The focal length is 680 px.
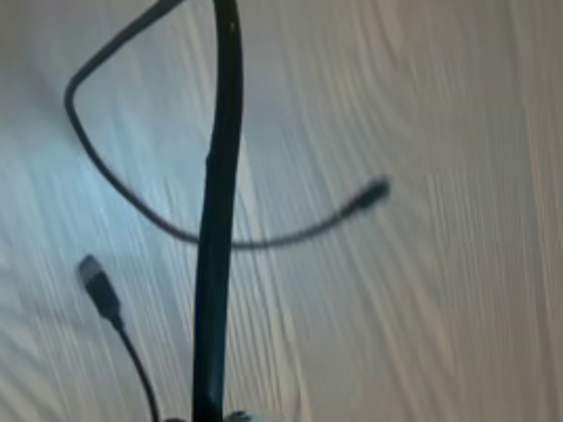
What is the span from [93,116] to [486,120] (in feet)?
0.912

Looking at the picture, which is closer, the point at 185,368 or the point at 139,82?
the point at 139,82

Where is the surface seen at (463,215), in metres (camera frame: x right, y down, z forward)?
(0.131, 0.003, 0.514)

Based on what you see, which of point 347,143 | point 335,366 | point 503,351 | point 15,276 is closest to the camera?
point 15,276

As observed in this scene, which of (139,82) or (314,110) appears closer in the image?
(139,82)

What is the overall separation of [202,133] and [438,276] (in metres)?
0.212

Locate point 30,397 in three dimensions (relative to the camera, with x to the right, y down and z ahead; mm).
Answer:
(-158, 117, 414)

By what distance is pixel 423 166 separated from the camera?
49.1 cm

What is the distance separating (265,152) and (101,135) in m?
0.105

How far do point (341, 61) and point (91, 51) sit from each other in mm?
161

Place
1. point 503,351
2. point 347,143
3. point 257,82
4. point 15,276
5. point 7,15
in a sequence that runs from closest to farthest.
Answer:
1. point 7,15
2. point 15,276
3. point 257,82
4. point 347,143
5. point 503,351

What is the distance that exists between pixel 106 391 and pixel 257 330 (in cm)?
10.8

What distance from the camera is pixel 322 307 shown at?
483mm

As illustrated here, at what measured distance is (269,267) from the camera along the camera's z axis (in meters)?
0.460

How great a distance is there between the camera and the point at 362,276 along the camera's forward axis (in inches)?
19.32

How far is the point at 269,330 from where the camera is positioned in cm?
47.0

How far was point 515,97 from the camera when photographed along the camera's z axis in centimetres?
50.9

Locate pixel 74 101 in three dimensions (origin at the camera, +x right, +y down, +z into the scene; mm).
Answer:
(-120, -63, 386)

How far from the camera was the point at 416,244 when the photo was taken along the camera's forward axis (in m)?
0.504

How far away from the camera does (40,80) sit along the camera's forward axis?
37.6cm

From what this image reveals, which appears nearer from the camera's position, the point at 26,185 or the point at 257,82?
the point at 26,185

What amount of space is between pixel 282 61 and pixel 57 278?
0.193m

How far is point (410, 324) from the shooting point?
51.7 cm
